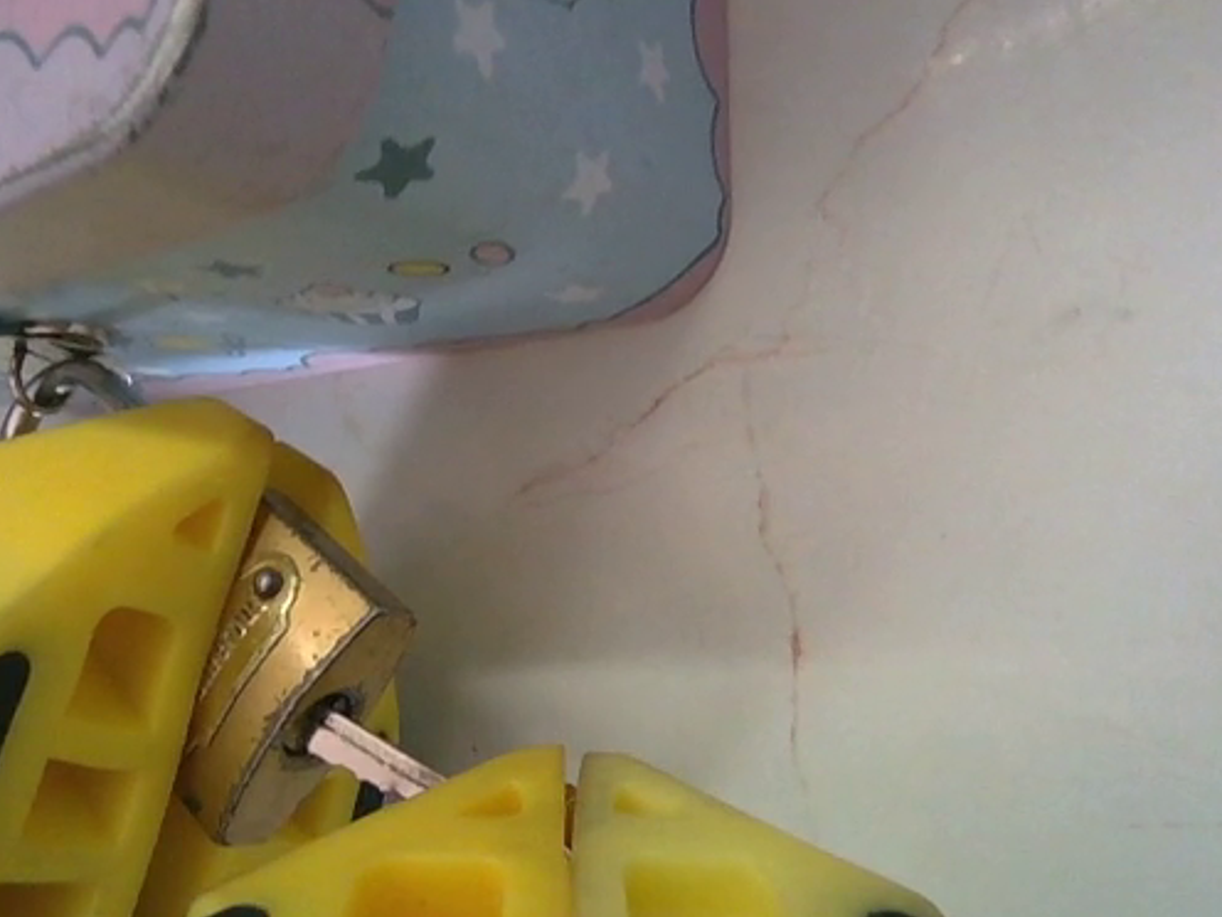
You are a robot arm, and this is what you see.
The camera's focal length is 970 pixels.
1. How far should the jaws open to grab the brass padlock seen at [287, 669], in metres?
0.017 metres
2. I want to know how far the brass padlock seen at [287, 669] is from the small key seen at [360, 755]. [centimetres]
1.3 centimetres
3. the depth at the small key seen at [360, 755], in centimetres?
10.2 centimetres
